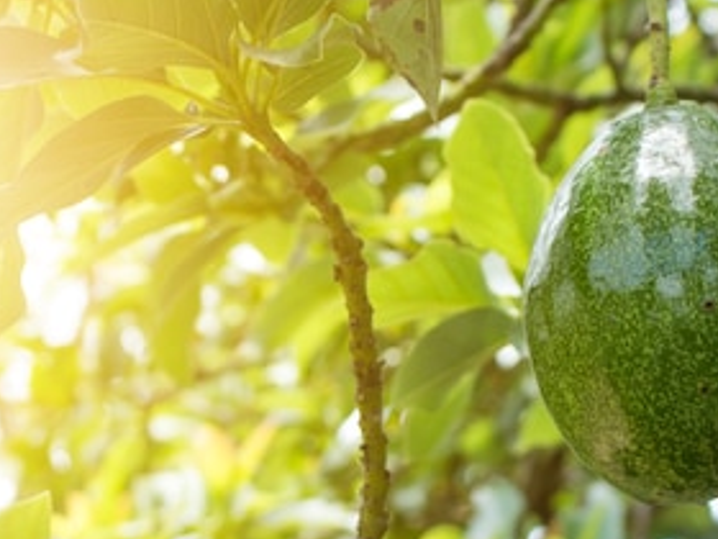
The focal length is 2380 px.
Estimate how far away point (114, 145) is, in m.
0.753
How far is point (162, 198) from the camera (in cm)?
100.4
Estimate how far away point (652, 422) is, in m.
0.719
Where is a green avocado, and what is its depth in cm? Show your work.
Pixel: (678, 309)
Edges: (652, 109), (703, 499)
Size in the image = √((703 - 652)² + (499 - 109)²) = 393 px
True size ≈ 12.0 cm
Distance = focal length × true size / size in the image = 2380 × 12.0 / 393 = 72.7 cm
